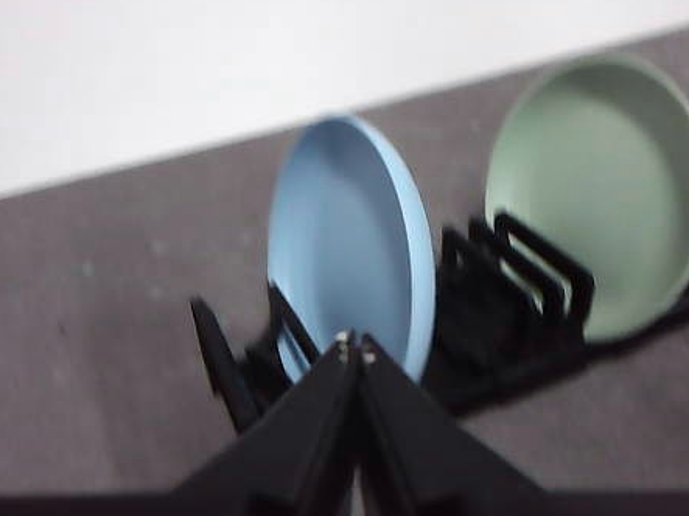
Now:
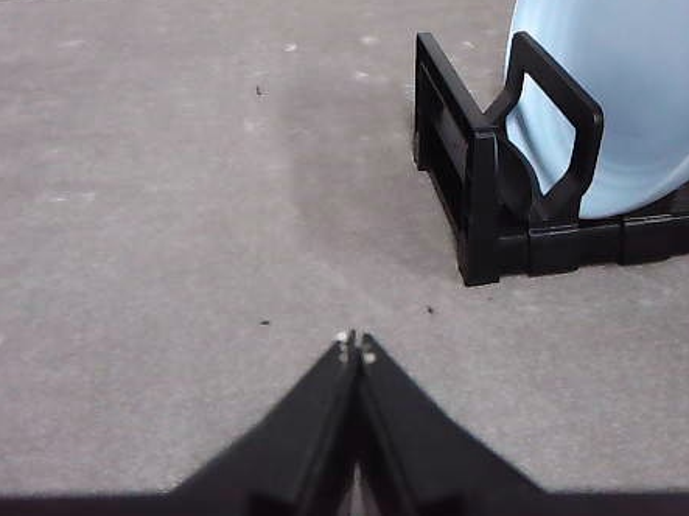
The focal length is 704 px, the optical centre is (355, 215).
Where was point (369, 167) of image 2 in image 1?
[171, 400]
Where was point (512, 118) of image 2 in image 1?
[280, 339]
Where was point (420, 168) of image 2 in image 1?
[214, 398]
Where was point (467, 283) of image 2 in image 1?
hidden
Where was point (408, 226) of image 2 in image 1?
hidden
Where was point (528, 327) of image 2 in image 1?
out of view
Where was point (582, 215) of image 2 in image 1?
hidden
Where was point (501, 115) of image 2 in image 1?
[271, 339]
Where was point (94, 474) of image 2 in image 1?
out of view
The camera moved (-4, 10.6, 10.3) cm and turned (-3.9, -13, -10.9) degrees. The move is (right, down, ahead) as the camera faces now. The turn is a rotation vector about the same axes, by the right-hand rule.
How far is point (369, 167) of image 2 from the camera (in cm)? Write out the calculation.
Same point in image 1: (171, 400)
Lens distortion: small
Corrected for the turn = (171, 400) rotated by (3.9, 13, 10.9) degrees = (310, 323)
Parallax in y = 323 - 167 = 156 px
Pixels from centre = 323 - 215 = 108 px
Depth = (focal length * move down - pixels from centre * move ahead) / parallax = (704 * 10.6 - 108 * 10.3) / 156 = (7462.4 - 1112.4) / 156 = 6350 / 156 = 40.7 cm
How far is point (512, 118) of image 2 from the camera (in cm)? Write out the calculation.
Same point in image 1: (280, 339)
Lens distortion: small
Corrected for the turn = (280, 339) rotated by (3.9, 13, 10.9) degrees = (422, 289)
Parallax in y = 289 - 118 = 171 px
Pixels from centre = 289 - 215 = 74 px
Depth = (focal length * move down - pixels from centre * move ahead) / parallax = (704 * 10.6 - 74 * 10.3) / 171 = (7462.4 - 762.2) / 171 = 6700.2 / 171 = 39.2 cm
